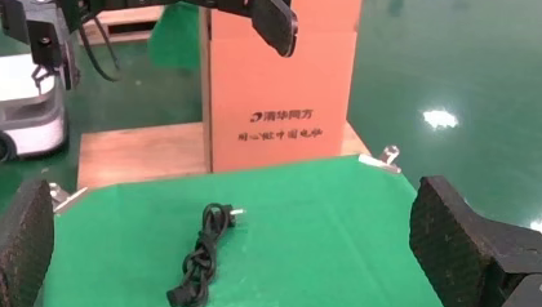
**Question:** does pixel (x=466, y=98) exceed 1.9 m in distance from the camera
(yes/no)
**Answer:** Yes

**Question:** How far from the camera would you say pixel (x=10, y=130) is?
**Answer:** 2.13 m

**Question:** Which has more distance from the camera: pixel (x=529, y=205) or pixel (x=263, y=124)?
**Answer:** Pixel (x=529, y=205)

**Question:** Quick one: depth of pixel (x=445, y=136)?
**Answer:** 2.45 m

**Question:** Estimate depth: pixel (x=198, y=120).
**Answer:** 2.45 m

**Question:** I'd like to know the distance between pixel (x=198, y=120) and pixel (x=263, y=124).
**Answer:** 0.85 m

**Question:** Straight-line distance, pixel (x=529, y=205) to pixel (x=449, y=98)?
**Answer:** 0.76 m

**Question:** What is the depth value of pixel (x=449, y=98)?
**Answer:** 2.71 m

